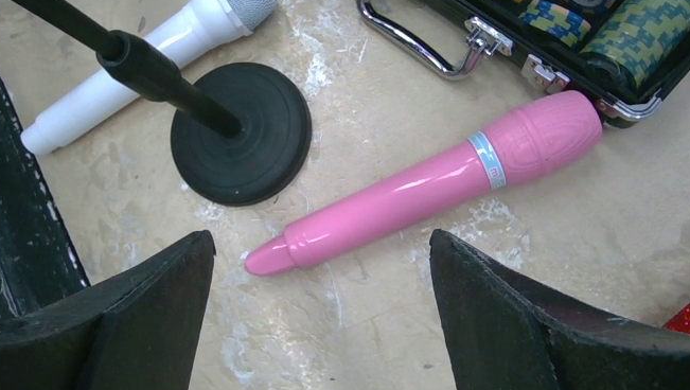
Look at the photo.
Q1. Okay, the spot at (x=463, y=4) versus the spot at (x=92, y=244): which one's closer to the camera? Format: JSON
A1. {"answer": "spot at (x=463, y=4)"}

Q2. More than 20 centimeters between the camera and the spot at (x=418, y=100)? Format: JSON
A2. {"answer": true}

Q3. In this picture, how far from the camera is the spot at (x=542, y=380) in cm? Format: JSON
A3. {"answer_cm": 7.8}

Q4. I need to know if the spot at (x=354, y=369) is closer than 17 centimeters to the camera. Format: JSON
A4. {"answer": false}

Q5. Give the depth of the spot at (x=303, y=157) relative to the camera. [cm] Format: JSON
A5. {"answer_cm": 33.2}

